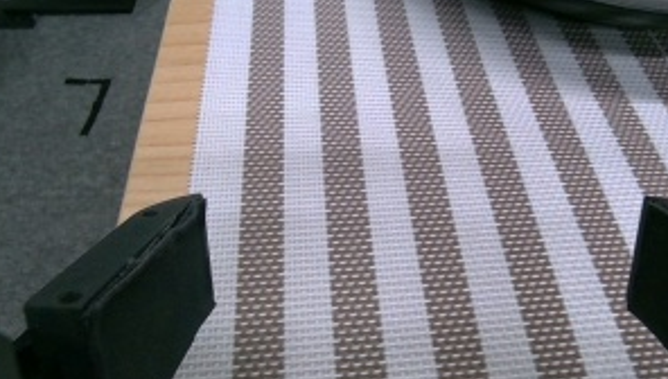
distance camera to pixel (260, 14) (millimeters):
180
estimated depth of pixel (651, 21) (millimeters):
143
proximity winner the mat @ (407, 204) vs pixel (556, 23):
mat @ (407, 204)
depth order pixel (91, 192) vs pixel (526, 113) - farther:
pixel (91, 192)
